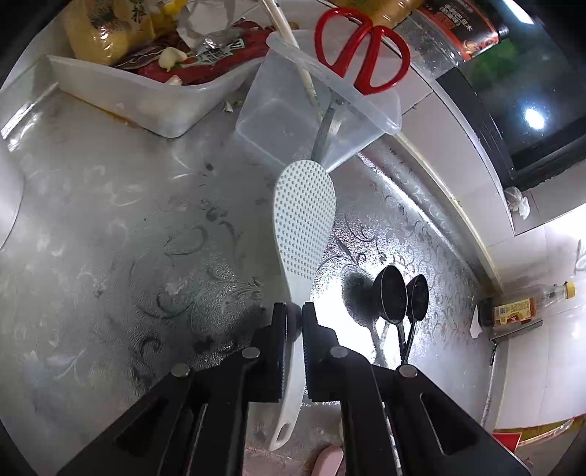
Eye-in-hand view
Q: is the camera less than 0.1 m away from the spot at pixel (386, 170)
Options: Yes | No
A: No
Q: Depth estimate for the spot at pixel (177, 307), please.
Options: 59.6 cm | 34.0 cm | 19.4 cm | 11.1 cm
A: 11.1 cm
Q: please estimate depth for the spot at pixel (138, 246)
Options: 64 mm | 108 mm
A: 108 mm
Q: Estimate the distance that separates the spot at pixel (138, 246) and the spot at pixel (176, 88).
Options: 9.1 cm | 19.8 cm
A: 9.1 cm
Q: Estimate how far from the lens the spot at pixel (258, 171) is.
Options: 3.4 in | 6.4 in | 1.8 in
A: 6.4 in
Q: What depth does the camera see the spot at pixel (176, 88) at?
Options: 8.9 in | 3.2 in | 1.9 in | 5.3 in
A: 3.2 in
